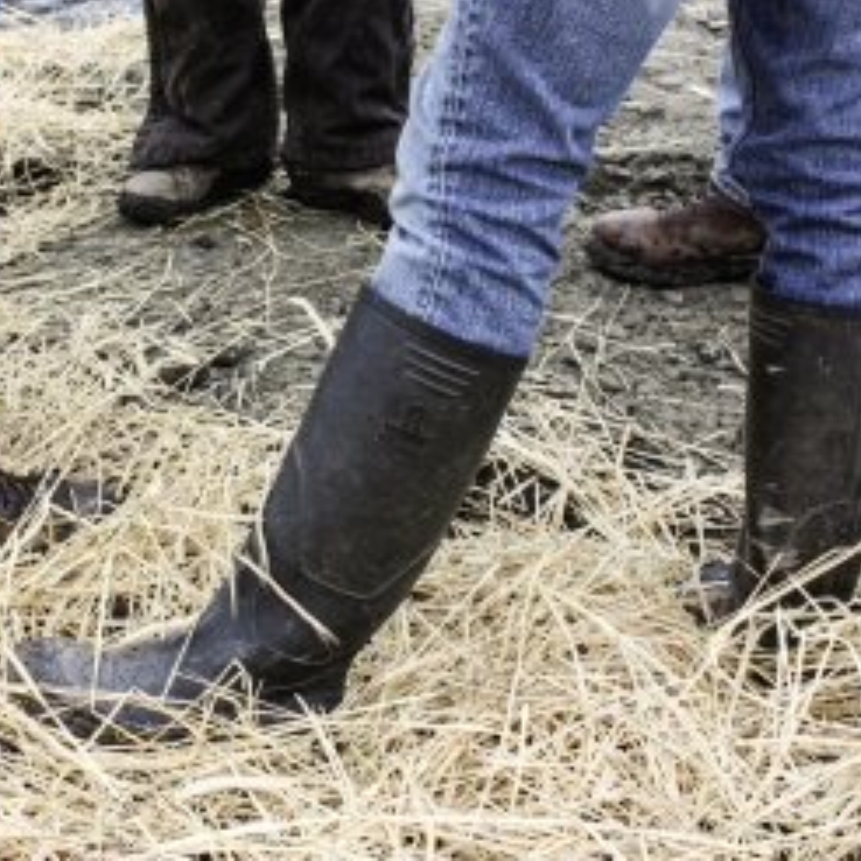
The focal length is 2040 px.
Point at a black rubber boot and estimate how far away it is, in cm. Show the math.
Location: (309, 544)
Edges: (131, 736), (488, 351)
Size in pixels = sqrt((488 - 131)**2 + (736 - 351)**2) = 525 px
True size ~ 37.8 cm
Distance = focal length * true size / size in pixels = 2040 * 37.8 / 525 = 146.9 cm
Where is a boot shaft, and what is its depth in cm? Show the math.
Location: (817, 439)
Edges: (796, 600), (838, 309)
Size in pixels = sqrt((838 - 796)**2 + (600 - 309)**2) = 294 px
True size ~ 22.1 cm
Distance = focal length * true size / size in pixels = 2040 * 22.1 / 294 = 153.3 cm
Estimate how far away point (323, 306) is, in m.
2.267
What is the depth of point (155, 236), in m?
2.522
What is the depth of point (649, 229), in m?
2.267
